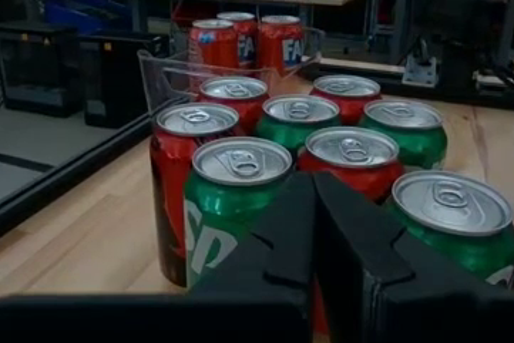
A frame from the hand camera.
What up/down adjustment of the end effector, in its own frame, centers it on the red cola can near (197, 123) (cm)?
Down: 5.5 cm.
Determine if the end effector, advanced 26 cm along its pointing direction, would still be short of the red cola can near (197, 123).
No.
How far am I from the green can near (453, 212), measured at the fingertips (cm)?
12.8 cm.
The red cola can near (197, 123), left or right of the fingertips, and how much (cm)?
Left: 5.6 cm.
